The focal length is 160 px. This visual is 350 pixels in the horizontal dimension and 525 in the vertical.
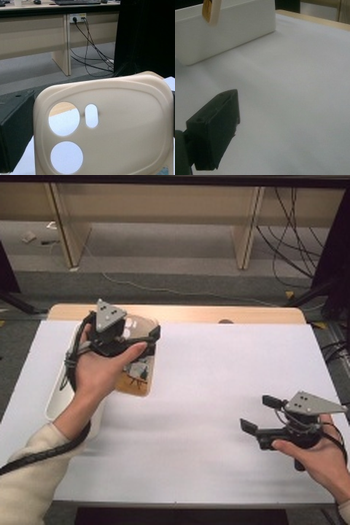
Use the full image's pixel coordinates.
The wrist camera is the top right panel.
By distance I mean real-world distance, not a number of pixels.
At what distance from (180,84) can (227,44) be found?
141 millimetres

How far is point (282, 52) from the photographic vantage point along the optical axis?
36.7 cm

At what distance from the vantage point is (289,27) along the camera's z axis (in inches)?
18.54

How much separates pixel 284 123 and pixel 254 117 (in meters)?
0.046

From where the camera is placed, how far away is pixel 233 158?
0.639 feet

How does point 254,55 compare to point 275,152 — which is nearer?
point 275,152

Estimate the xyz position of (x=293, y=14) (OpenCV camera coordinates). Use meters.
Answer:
(0.127, -0.297, 0.628)

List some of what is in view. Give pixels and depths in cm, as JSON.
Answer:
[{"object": "bin", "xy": [221, 30], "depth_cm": 37.5}]

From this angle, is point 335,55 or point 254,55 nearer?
point 335,55

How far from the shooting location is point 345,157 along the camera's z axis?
0.543ft

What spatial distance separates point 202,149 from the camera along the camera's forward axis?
0.220ft

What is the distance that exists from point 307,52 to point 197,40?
240mm

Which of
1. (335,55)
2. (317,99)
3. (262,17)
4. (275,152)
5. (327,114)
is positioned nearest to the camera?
(275,152)

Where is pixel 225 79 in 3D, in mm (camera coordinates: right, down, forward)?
(-70, -16, 323)

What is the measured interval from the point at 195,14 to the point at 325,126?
437 millimetres

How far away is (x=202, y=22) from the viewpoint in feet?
1.134

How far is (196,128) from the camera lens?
0.065 metres

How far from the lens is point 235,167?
18.6cm
